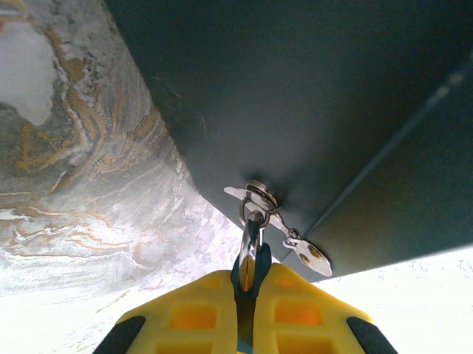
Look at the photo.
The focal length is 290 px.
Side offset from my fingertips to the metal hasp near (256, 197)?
Right 0.3 cm.
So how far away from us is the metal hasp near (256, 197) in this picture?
8.3 cm.
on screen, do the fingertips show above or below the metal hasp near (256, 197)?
Below.
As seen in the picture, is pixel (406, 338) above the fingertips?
No.
